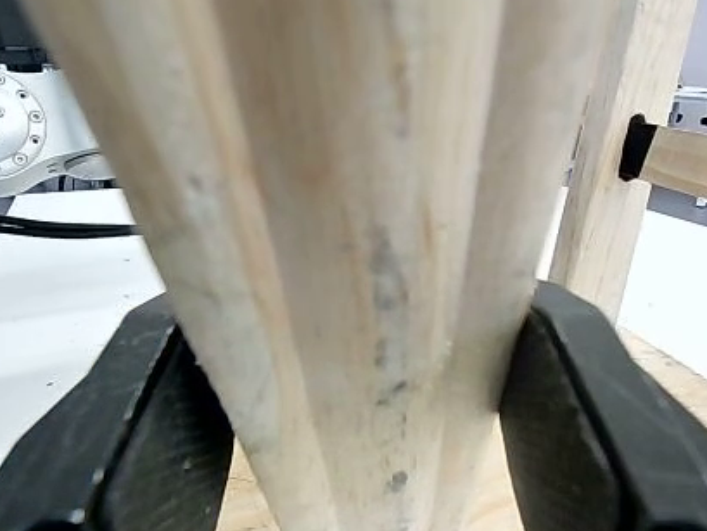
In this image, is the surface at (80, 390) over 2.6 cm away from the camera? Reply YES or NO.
YES
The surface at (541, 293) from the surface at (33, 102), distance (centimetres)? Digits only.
27.3
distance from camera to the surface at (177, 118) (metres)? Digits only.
0.060
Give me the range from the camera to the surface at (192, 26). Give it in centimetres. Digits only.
5.7
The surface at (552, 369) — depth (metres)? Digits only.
0.064
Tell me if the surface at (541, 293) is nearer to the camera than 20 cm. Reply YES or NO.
YES
